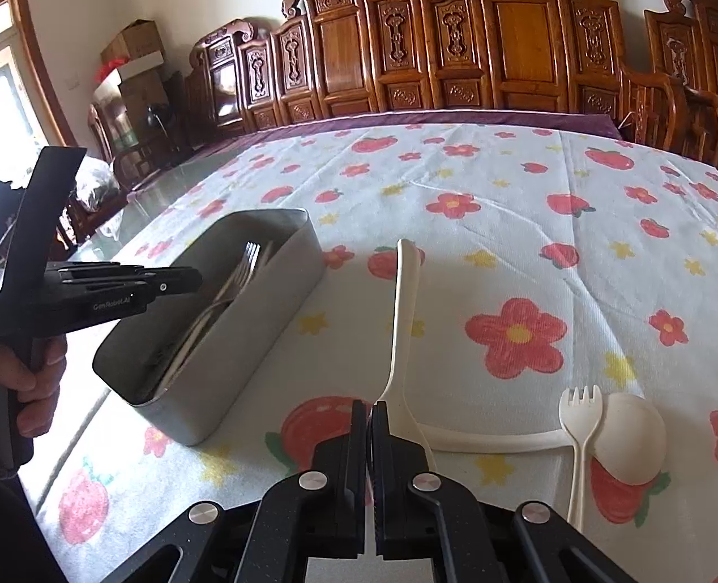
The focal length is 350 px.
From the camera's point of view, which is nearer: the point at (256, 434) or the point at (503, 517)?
the point at (503, 517)
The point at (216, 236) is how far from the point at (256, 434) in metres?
0.213 m
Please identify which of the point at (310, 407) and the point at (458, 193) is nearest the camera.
the point at (310, 407)
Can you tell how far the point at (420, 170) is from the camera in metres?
0.435 m
